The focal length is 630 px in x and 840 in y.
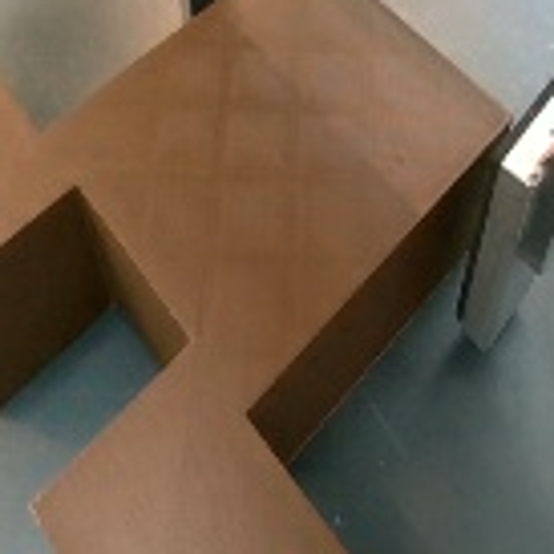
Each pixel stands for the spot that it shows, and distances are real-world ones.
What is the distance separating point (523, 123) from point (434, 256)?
3.4cm

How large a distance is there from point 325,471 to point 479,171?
5.9 cm

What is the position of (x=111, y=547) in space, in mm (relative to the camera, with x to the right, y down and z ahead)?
(-25, 31, 97)

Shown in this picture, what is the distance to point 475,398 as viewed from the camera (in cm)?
13.1

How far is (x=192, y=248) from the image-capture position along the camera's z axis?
123 mm

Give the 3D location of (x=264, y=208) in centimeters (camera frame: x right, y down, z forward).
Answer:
(-0.2, -1.0, 12.8)

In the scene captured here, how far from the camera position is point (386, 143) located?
13.4 centimetres

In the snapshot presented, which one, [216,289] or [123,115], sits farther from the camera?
[123,115]

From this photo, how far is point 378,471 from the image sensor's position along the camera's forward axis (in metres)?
0.125

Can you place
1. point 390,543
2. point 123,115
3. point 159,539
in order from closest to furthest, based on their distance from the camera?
1. point 159,539
2. point 390,543
3. point 123,115

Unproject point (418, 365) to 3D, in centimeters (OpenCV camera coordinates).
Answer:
(3.1, 1.5, 13.5)

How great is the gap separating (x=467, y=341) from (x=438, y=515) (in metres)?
0.032

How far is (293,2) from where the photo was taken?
0.506ft

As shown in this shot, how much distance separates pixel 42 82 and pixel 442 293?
113mm

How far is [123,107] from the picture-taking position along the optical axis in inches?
5.55

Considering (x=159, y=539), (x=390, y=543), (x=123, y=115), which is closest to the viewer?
(x=159, y=539)

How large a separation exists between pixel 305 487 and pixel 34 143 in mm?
78

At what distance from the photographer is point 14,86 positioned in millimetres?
173

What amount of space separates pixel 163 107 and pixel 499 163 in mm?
72

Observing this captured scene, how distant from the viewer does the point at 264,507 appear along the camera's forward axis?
3.91 inches

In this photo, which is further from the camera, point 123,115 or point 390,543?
point 123,115

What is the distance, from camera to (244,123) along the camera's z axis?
13.7cm
